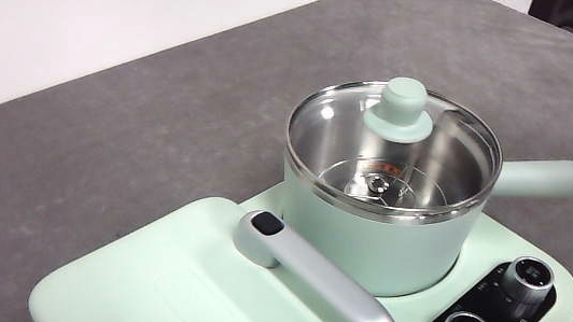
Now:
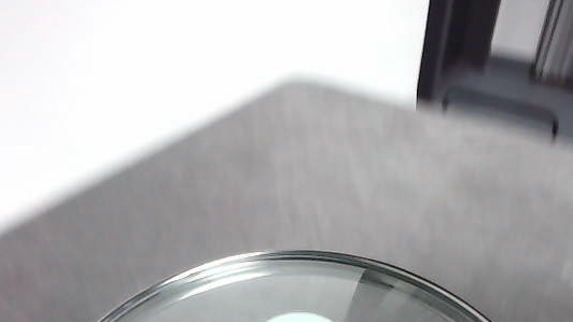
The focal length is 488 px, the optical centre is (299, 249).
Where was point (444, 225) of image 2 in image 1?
[513, 98]
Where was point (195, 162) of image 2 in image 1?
[321, 24]
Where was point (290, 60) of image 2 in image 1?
out of view
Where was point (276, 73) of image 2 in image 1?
out of view
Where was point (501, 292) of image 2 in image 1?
[543, 146]
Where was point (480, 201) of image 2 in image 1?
[550, 87]
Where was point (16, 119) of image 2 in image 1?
out of view
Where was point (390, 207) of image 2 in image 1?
[473, 79]
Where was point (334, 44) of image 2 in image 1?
out of view
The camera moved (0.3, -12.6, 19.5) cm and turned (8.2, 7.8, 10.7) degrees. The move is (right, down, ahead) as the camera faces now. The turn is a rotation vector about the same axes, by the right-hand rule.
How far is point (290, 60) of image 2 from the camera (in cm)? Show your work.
Match in image 1: out of view, so can't triangulate
Depth ~ 86.5 cm
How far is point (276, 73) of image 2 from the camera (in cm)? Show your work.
Match in image 1: out of view, so can't triangulate
Depth ~ 84.9 cm
